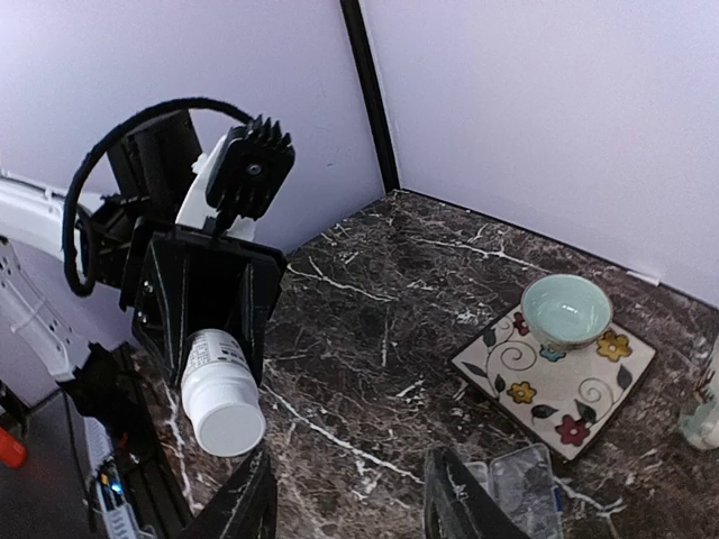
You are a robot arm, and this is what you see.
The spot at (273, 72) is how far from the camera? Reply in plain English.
It's roughly 68.3 centimetres from the lens.
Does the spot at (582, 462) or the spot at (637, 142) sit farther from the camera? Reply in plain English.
I'd go with the spot at (637, 142).
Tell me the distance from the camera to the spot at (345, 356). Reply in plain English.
Roughly 54.0 centimetres.
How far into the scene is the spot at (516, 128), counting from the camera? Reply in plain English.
Somewhere near 60.3 centimetres.
